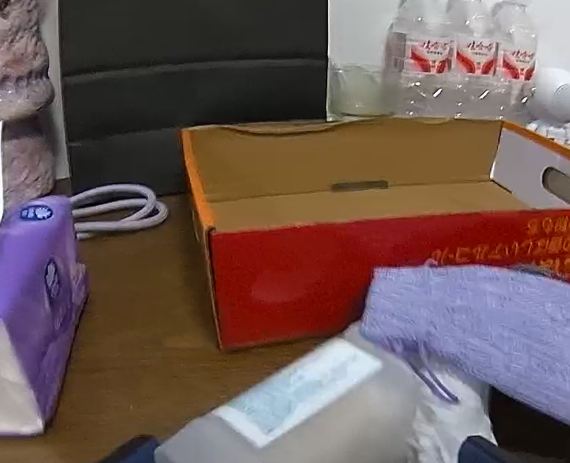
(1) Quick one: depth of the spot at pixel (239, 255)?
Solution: 23.3 cm, roughly.
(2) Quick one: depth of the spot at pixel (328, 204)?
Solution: 44.9 cm, roughly.
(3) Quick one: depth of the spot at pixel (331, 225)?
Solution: 23.5 cm, roughly.
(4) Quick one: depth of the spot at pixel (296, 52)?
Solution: 46.4 cm, roughly.
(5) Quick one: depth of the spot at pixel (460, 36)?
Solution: 55.0 cm, roughly.
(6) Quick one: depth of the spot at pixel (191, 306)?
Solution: 30.6 cm, roughly.
